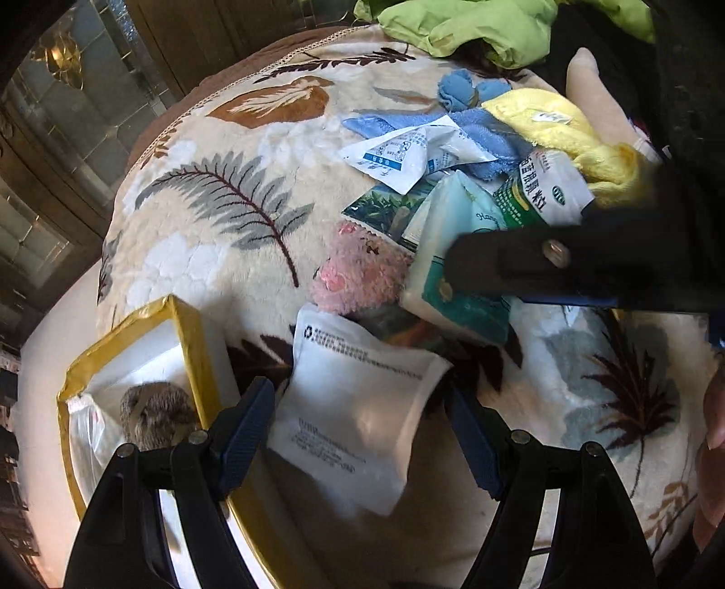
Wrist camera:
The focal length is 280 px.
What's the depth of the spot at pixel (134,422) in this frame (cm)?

It's 9.1 centimeters away.

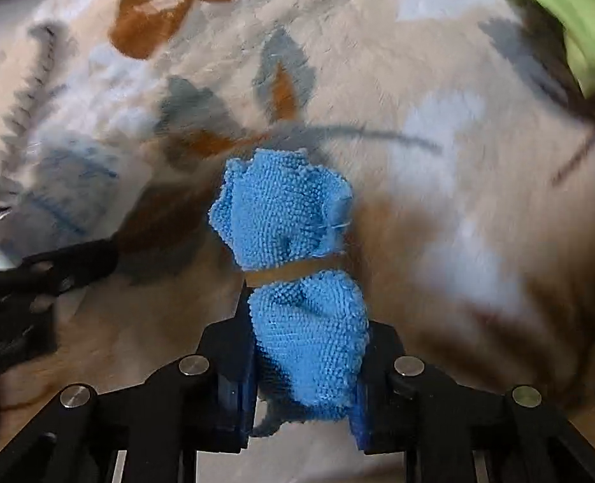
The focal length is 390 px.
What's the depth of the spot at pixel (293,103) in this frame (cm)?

It's 17.7 centimeters away.

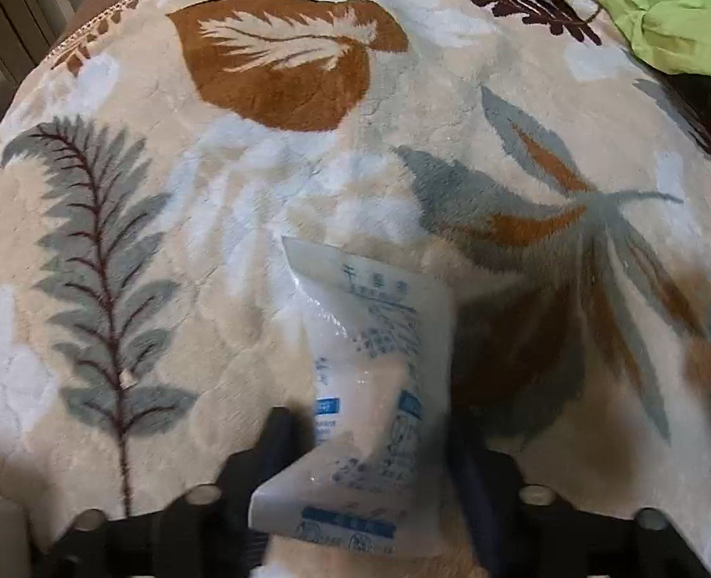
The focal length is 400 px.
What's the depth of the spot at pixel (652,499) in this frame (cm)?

It's 10.5 centimeters away.

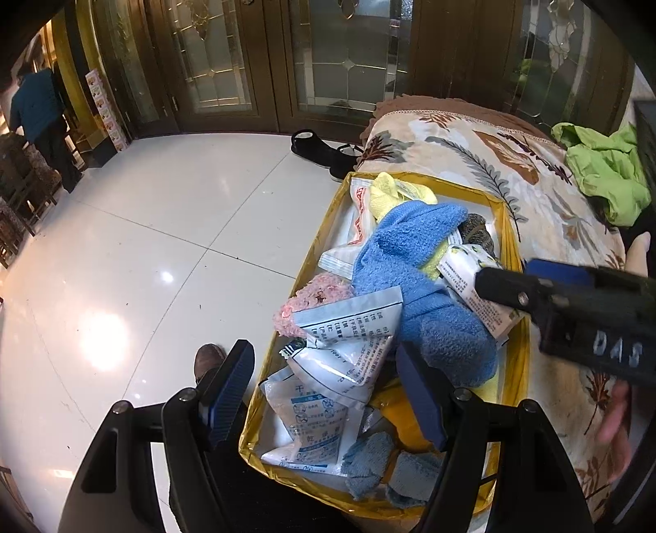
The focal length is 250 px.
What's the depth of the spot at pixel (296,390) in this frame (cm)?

It's 14.1 centimeters away.

